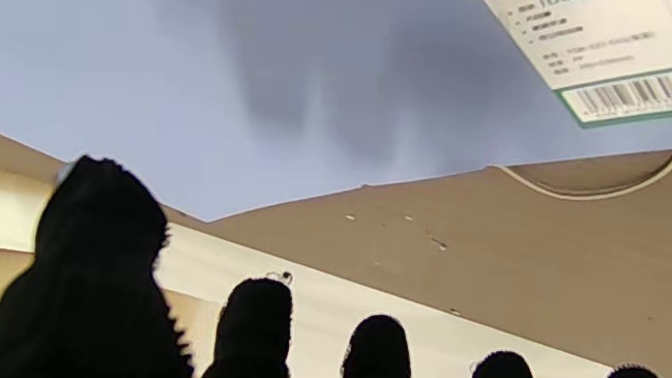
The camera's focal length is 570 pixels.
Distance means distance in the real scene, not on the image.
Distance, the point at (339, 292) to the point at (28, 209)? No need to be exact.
approx. 29 cm
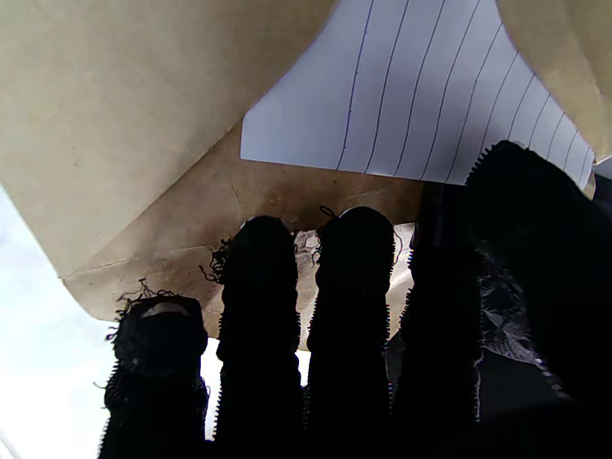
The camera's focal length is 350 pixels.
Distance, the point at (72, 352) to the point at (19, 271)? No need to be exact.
approx. 14 cm
